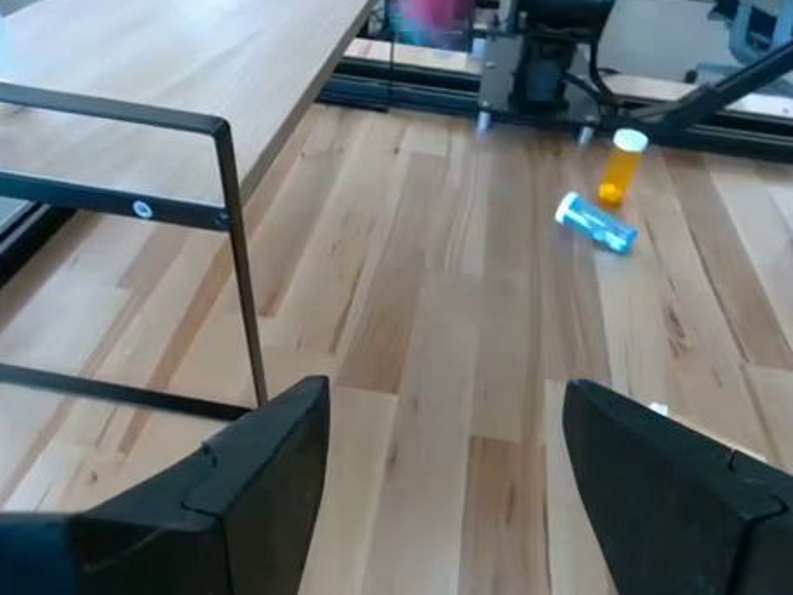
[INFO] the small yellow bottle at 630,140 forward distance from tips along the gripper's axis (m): 0.394
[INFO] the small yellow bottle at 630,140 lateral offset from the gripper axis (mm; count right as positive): 175
